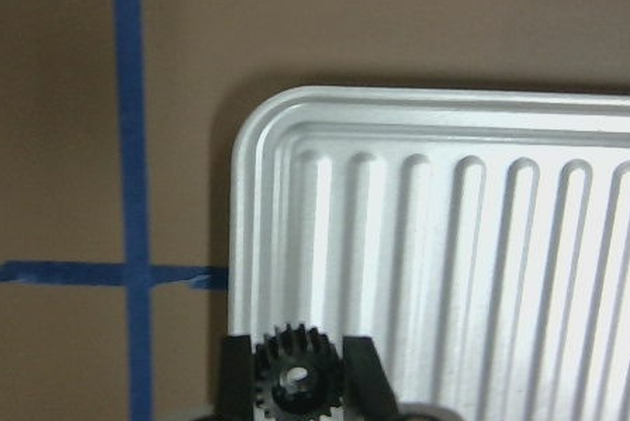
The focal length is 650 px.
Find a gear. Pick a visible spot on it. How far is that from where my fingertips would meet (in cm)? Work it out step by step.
Where the fingertips would meet: pixel (297, 378), depth ≈ 16.0 cm
Gear: pixel (297, 361), depth ≈ 14.5 cm
Ahead = object depth - fingertip depth = 14.5 - 16.0 = -1.5 cm
Right of the fingertips ≈ -0.1 cm
Down from the fingertips ≈ -0.9 cm
Straight-line distance = √(ahead² + right² + down²) = √((-1.5)² + (-0.1)² + (-0.9)²) = 1.8 cm
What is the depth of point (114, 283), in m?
0.258
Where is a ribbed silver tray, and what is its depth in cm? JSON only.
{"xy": [501, 234], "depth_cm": 25.2}
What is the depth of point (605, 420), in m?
0.272
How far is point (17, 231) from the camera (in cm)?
25.2
